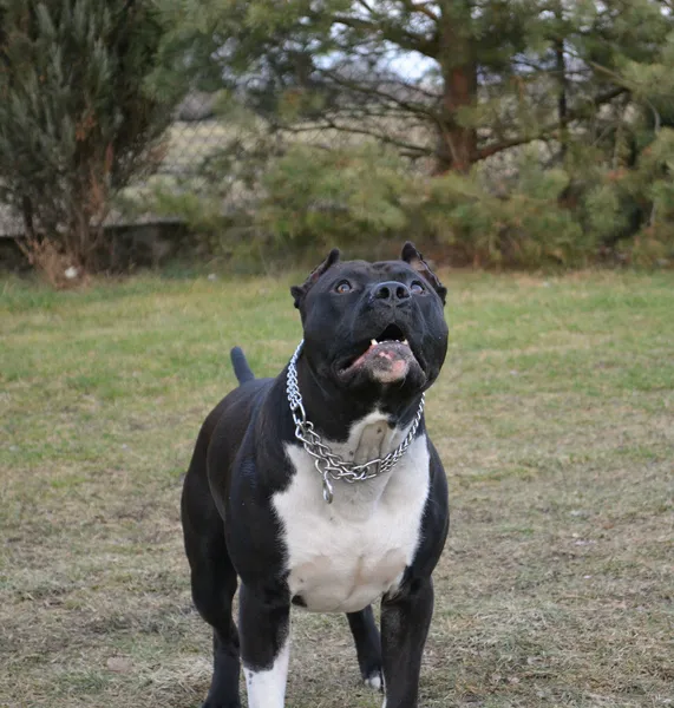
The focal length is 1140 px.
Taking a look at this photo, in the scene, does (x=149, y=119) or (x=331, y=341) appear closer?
(x=331, y=341)

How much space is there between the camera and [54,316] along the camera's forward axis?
8938mm

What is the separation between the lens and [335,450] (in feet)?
8.48

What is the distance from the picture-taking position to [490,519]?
4.79 meters

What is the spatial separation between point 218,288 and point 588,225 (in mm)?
3209

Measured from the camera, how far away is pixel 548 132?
9891mm

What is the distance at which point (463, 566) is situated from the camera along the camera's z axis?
14.0 feet

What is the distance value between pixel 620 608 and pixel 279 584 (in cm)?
165

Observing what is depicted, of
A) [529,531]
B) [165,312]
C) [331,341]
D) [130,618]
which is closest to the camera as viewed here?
[331,341]

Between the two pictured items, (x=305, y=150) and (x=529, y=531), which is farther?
(x=305, y=150)

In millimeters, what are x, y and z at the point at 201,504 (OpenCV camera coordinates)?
(-376, 417, 3168)

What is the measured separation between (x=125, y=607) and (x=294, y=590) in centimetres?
152

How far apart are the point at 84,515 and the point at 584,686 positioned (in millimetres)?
2484

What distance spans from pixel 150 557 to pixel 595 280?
6.27 m

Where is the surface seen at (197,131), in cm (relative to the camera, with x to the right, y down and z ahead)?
(-126, -202, 1036)

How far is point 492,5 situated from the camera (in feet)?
30.8

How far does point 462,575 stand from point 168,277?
670 cm

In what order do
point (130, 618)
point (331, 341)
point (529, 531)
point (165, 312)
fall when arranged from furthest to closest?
point (165, 312) > point (529, 531) > point (130, 618) > point (331, 341)

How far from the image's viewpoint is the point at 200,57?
30.9ft

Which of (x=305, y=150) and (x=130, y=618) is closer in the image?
(x=130, y=618)

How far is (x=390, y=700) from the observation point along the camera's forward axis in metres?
2.67

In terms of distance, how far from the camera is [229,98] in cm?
962

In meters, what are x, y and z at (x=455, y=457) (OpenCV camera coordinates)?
(0.59, 0.51, 5.67)
